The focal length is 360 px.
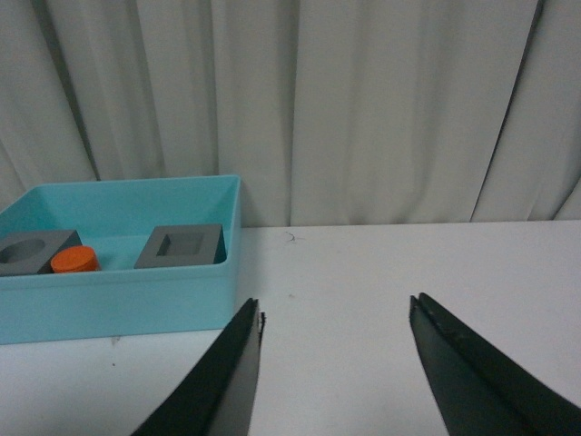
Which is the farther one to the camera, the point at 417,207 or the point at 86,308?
the point at 417,207

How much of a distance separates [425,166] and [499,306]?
23.3cm

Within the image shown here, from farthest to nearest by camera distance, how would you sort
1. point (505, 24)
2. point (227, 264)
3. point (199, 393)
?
point (505, 24)
point (227, 264)
point (199, 393)

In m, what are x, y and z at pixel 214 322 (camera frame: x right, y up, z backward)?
(-0.089, -0.117, -0.420)

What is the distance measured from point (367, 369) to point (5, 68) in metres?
0.583

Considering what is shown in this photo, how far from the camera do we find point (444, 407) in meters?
0.085

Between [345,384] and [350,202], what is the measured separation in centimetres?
31.4

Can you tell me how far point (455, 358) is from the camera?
77 mm

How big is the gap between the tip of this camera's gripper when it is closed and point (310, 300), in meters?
0.380

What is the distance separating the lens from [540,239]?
586 mm

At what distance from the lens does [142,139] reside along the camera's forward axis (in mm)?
537

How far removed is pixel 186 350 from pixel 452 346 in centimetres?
37.8

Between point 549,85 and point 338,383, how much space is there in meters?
0.478

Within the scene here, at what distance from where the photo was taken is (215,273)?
1.231ft

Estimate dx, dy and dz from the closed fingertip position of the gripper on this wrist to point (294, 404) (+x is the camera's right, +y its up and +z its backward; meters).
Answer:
(-0.005, -0.154, -0.248)

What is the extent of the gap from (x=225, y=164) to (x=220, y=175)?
0.063 ft

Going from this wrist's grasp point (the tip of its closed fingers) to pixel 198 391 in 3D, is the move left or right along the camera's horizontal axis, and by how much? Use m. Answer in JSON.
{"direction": "left", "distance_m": 0.025}

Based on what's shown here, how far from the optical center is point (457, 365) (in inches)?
3.01

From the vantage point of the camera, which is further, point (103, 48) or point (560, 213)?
point (560, 213)

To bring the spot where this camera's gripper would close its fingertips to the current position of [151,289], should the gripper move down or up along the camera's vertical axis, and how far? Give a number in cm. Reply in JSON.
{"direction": "down", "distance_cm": 4.8}

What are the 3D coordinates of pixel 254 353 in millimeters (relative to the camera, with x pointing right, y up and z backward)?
(-9, -34, -93)

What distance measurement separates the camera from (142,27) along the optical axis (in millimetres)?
444

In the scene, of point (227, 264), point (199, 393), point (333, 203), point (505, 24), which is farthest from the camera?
point (333, 203)

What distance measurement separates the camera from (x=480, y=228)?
0.617 metres

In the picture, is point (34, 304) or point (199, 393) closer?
point (199, 393)

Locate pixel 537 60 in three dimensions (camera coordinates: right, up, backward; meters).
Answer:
(0.324, 0.213, -0.470)

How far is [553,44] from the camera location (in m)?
0.458
